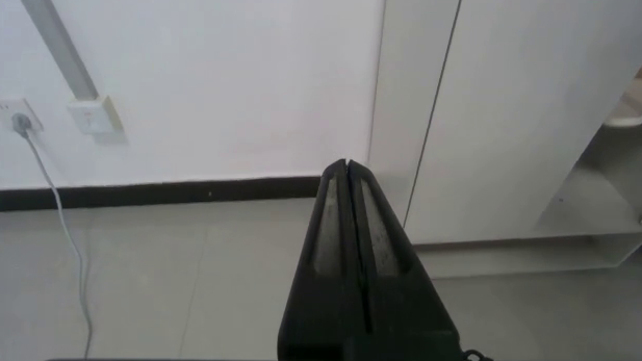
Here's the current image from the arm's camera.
Which of these two is further from the camera: pixel x=418, y=114, pixel x=505, y=327?
pixel x=505, y=327
Compare the cabinet door near x=529, y=109 with pixel x=32, y=101: which one is closer to the camera?
cabinet door near x=529, y=109
Of pixel x=403, y=61 and pixel x=257, y=310, which sits deeper in the scene?
pixel x=257, y=310
Estimate the distance between the camera and pixel x=624, y=162. Report lengths in metres.
0.639
At what distance from the camera does pixel x=367, y=28 appear? Report lengths in metres.
0.567
How far is the cabinet door near x=529, y=109 located from pixel x=624, y=162? Report lengths in metres.
0.409
How far from pixel x=505, y=327 is pixel x=403, y=61? Report lengths in metres.
0.509
